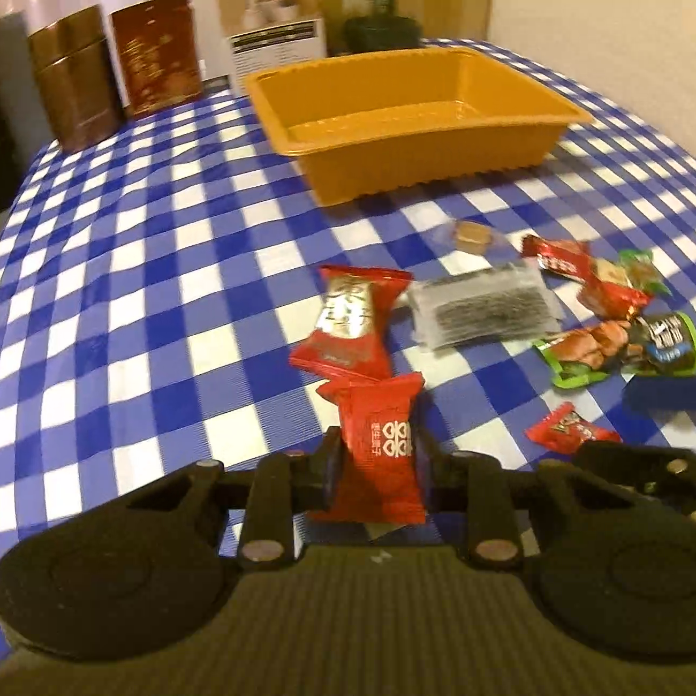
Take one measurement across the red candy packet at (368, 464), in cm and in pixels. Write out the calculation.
Physical span ~ 5.7 cm
Edges: (368, 380), (368, 522)
Apparent span = 522 - 380 = 142 px
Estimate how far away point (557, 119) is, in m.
0.268
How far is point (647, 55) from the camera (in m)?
0.384
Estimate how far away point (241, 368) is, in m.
0.206
